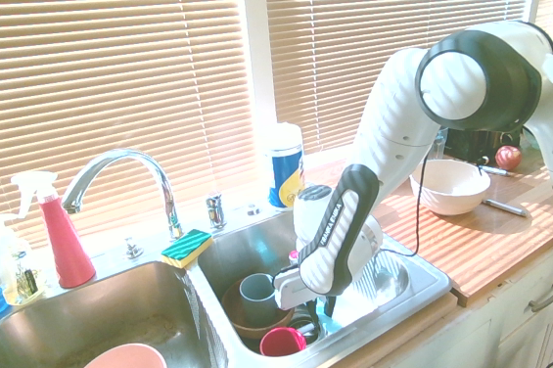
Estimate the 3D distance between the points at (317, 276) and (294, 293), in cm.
19.1
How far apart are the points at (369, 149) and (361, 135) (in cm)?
2.7
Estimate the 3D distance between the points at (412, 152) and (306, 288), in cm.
40.7
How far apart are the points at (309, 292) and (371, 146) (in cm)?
40.1
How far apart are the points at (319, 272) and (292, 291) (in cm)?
19.6
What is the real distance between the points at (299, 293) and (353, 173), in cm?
36.1
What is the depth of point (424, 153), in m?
0.567
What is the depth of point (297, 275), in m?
0.790
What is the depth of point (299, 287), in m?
0.799
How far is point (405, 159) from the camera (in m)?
0.553
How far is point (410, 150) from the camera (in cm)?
54.7
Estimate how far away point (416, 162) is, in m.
0.571
